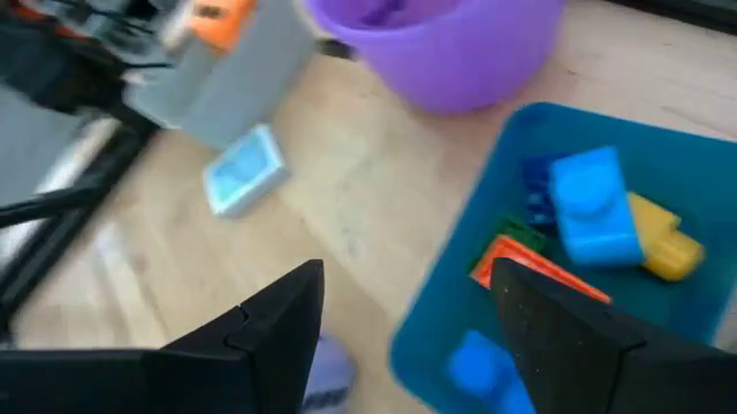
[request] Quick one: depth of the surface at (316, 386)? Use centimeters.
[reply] 23.4 centimeters
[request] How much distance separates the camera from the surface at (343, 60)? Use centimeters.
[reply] 39.7 centimeters
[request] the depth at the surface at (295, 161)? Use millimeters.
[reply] 382 millimeters
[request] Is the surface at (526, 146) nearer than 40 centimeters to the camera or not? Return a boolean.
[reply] True
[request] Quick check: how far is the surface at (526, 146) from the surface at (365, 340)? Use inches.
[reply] 7.3 inches
